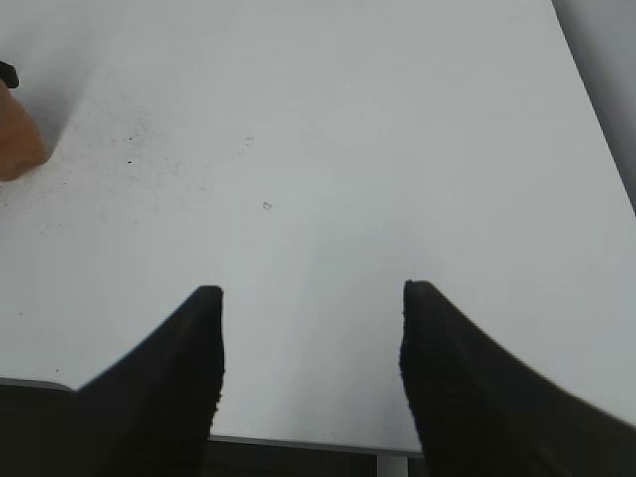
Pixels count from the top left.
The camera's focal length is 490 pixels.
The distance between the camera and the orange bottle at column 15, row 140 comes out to 40.7 centimeters.
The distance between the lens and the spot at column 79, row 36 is 54.6 centimeters.
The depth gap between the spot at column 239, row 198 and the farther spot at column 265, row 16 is 16.2 centimeters.
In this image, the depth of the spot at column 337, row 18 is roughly 59.0 centimeters.
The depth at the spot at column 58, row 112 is 47.4 centimeters.
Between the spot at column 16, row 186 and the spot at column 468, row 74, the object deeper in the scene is the spot at column 468, row 74.
